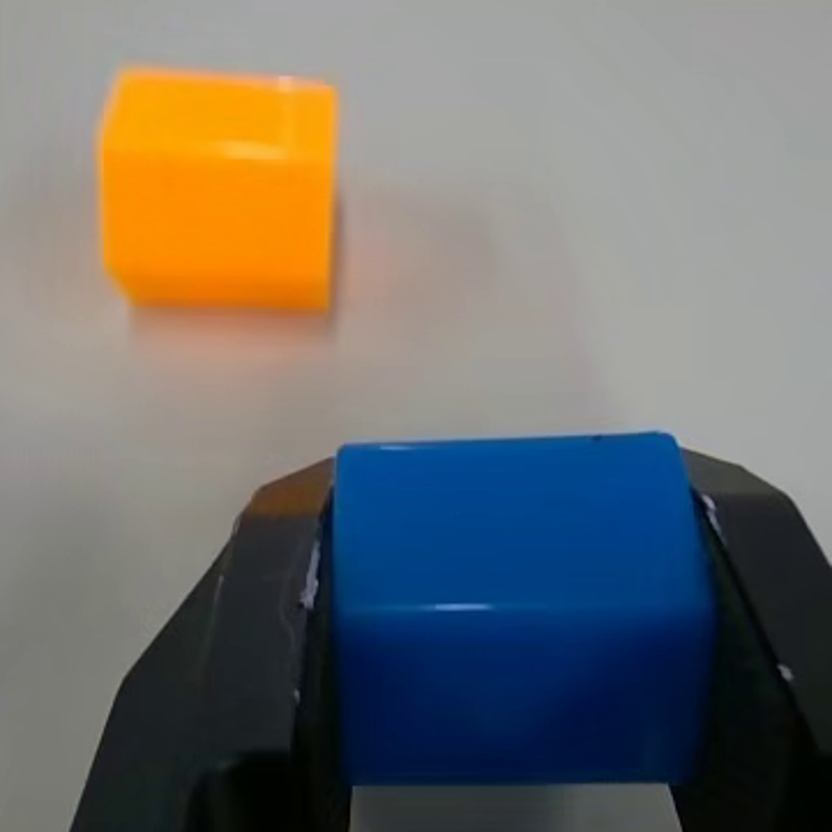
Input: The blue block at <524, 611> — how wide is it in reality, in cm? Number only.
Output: 2.9
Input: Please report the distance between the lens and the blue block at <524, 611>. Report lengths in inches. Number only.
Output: 2.7
